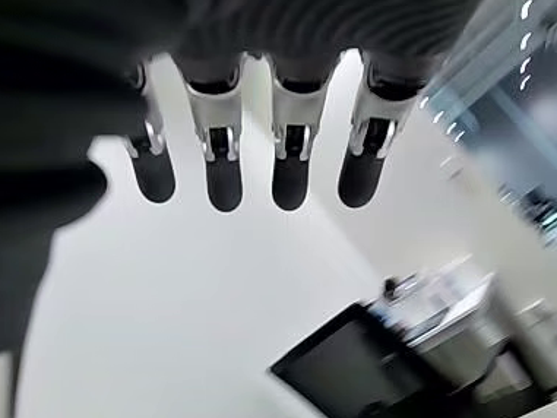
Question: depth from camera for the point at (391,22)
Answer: 3.4 inches

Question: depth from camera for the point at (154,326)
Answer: 41.3 inches

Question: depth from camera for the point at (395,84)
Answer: 5.1 inches

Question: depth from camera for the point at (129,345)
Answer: 38.1 inches

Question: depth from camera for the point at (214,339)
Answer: 45.1 inches

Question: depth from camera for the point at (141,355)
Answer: 38.3 inches

